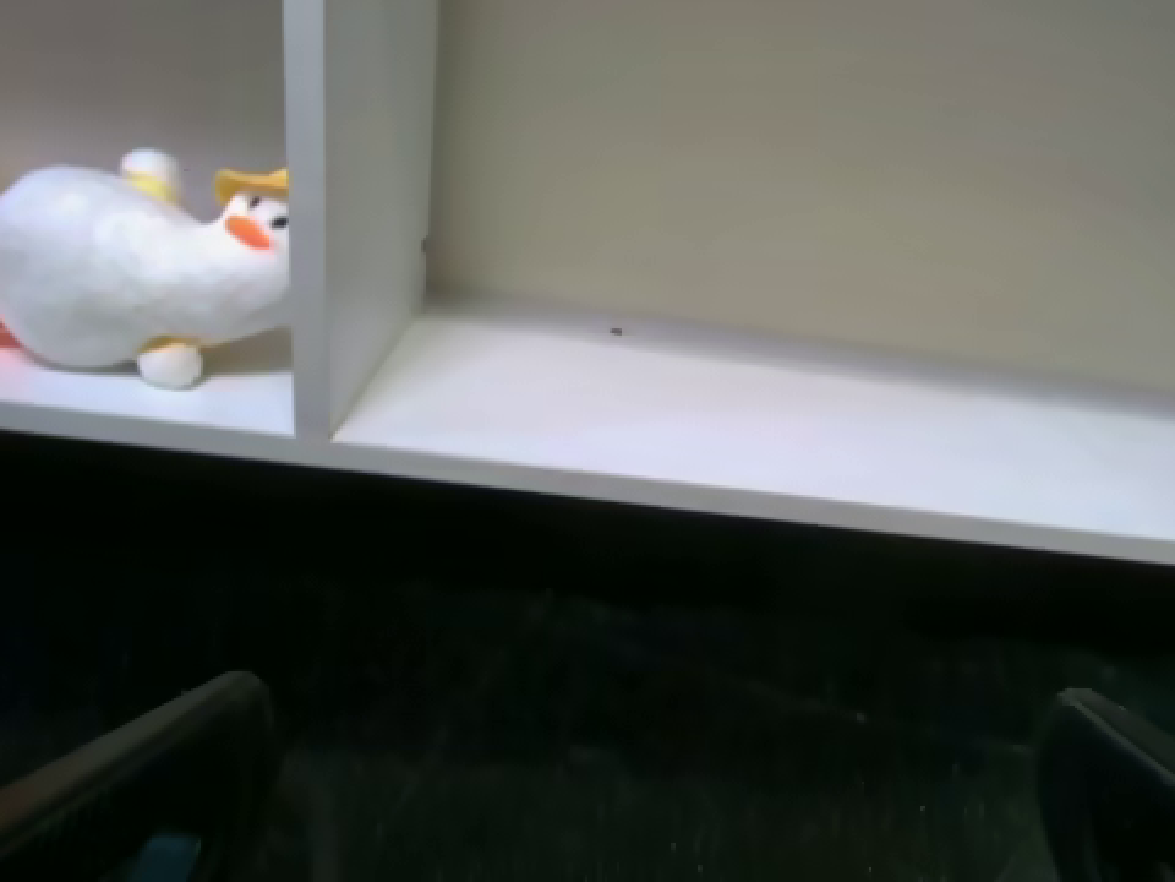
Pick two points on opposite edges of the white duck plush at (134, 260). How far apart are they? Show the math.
Physical span ≈ 8.4 cm
Endpoints: (120, 364), (150, 153)
Span in pixels = √((150 − 120)² + (364 − 153)²) = 213 px
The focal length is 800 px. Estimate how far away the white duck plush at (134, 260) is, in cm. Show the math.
Depth = focal length × physical span / span in pixels = 800 × 8.4 / 213 = 31.5 cm
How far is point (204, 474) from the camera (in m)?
0.446
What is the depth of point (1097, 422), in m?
0.466
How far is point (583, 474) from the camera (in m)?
0.317
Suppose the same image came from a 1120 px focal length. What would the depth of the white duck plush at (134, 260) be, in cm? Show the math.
Depth = focal length × physical span / span in pixels = 1120 × 8.4 / 213 = 44.2 cm
